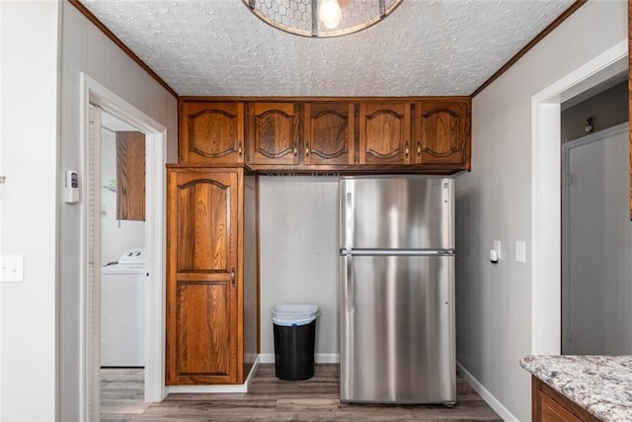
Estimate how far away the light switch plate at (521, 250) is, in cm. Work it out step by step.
Endpoints: (520, 240), (520, 262)
True size ≈ 13.7 cm
Size in pixels = 262 - 240 = 22 px
Focal length ≈ 370 px
Distance = focal length × true size / size in pixels = 370 × 13.7 / 22 = 230.4 cm
